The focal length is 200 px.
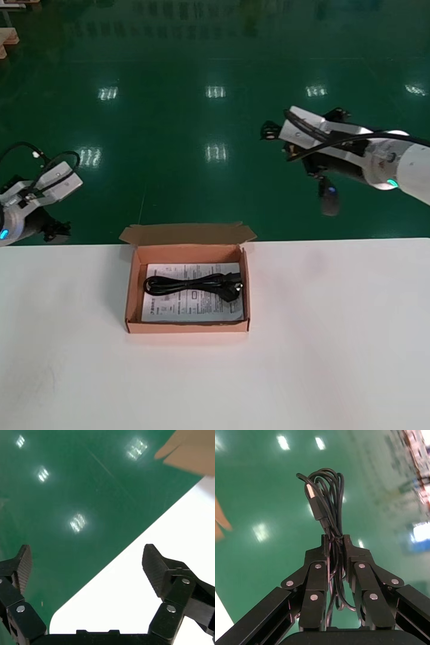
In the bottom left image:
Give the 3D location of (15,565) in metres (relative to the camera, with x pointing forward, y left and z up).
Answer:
(0.120, 0.060, -0.019)

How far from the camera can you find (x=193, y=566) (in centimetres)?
28.0

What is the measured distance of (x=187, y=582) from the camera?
11.5 centimetres

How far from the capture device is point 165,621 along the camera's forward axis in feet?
0.274

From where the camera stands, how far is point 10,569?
0.378ft

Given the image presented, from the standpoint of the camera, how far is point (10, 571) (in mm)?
114

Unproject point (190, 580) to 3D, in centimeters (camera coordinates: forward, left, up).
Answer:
(11.7, -4.6, -2.4)

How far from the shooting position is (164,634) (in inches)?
3.02

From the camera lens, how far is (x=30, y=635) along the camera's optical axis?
0.070 metres

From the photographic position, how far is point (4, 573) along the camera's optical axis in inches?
4.36

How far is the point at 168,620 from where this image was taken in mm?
85

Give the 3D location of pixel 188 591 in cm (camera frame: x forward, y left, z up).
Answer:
(10.7, -4.1, -2.8)

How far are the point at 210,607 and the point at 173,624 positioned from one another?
0.123 ft
